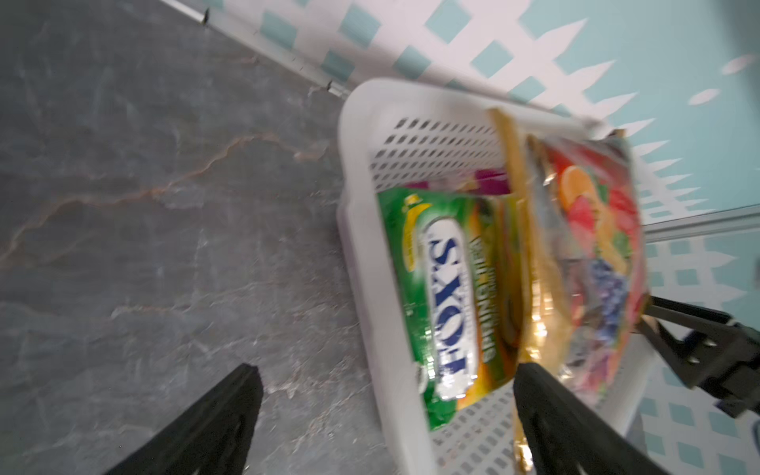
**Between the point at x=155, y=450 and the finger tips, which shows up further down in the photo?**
the point at x=155, y=450

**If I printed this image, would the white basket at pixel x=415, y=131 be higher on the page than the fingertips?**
yes

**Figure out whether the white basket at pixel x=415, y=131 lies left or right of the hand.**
right

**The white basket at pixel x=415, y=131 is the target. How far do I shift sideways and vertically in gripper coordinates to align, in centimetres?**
2.2 right, then 6.2 up

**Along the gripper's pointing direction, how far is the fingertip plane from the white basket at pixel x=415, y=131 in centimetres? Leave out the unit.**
13.0

